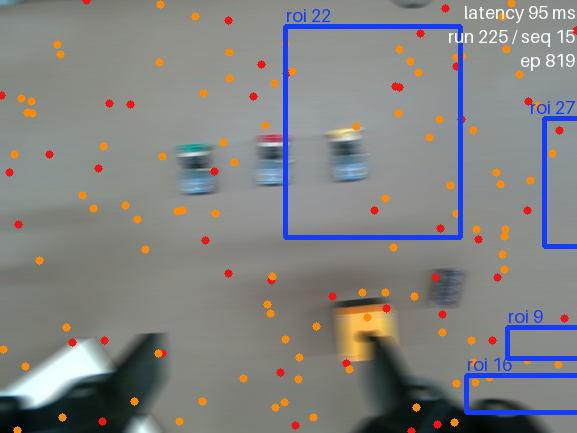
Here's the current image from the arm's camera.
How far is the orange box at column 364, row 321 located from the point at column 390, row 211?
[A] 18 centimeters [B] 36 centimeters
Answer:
A
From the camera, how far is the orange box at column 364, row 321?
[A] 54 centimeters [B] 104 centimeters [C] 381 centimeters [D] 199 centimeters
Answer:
A
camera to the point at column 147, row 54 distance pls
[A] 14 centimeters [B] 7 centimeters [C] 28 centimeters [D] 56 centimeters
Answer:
D
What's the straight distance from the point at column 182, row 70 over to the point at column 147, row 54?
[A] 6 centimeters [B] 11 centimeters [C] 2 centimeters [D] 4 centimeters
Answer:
A
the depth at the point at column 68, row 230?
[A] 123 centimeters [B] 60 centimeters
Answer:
B
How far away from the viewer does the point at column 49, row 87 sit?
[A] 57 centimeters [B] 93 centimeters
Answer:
A
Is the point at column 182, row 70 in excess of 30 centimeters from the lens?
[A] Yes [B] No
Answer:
A
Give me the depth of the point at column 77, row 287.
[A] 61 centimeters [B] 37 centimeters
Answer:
A
